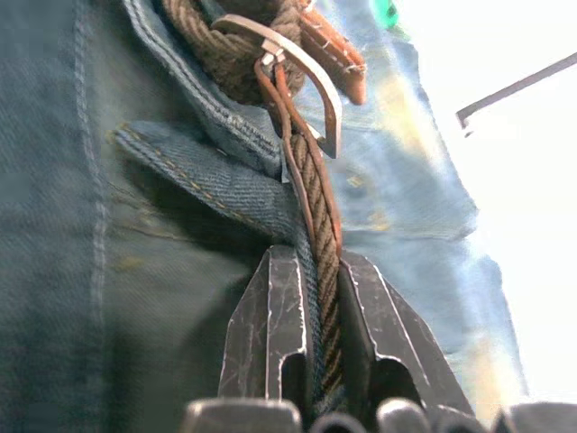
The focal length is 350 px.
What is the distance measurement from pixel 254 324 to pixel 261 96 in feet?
0.23

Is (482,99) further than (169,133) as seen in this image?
Yes

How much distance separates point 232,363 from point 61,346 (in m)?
0.04

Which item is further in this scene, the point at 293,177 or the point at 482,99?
the point at 482,99

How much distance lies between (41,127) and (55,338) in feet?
0.17

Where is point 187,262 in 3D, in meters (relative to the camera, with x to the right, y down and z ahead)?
(-0.029, 0.012, 0.102)

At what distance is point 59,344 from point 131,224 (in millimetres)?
33

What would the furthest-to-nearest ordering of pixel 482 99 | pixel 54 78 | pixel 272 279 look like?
pixel 482 99, pixel 54 78, pixel 272 279

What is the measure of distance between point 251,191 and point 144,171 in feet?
0.10

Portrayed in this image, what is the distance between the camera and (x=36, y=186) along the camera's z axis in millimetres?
87

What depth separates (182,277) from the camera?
0.328 ft

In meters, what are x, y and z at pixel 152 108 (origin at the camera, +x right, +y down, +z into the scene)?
(-0.043, -0.035, 0.111)

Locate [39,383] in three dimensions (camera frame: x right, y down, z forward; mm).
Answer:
(-53, 35, 75)

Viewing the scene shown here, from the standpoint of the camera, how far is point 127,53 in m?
0.11

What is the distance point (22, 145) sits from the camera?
0.09 m

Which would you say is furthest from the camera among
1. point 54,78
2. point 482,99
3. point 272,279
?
point 482,99

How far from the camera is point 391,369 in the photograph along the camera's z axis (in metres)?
0.06

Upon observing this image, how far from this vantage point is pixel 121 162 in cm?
10.1

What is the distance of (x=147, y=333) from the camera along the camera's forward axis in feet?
0.30

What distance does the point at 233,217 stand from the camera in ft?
0.32

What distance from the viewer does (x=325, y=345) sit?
77mm

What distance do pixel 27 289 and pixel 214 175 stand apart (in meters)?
0.05

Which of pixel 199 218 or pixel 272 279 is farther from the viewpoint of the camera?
pixel 199 218
